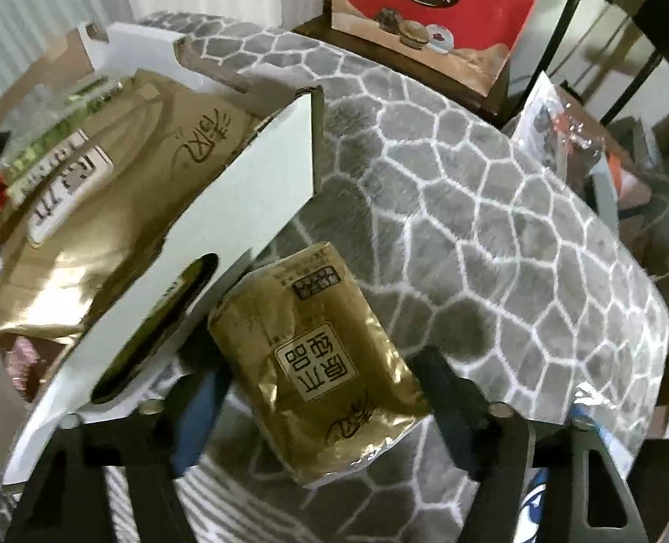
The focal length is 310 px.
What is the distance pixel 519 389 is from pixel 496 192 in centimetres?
10.3

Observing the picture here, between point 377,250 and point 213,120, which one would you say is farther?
point 377,250

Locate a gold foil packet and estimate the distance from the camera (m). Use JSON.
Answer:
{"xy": [314, 357], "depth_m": 0.099}

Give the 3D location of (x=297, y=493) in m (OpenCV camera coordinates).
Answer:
(-0.015, 0.091, 0.103)

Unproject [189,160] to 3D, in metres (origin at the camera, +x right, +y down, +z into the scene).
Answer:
(-0.042, -0.032, 0.079)

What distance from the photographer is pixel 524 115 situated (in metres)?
0.354

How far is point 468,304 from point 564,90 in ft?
1.867

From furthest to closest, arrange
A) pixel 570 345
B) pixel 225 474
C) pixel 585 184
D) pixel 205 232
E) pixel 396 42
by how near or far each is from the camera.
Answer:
1. pixel 396 42
2. pixel 585 184
3. pixel 570 345
4. pixel 225 474
5. pixel 205 232

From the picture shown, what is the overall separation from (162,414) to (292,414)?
4.2 centimetres

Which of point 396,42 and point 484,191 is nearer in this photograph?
point 484,191

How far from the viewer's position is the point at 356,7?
396 mm

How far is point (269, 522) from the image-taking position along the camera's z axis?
97 mm

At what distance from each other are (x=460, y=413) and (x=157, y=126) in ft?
0.414

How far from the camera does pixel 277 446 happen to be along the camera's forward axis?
3.57 inches

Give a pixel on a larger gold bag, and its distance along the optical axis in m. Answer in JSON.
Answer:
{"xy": [123, 192], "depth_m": 0.071}

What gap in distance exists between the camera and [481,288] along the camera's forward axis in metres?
0.134

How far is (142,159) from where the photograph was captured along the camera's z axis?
0.247ft

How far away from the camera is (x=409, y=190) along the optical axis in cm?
14.6

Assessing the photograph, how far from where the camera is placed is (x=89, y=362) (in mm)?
63
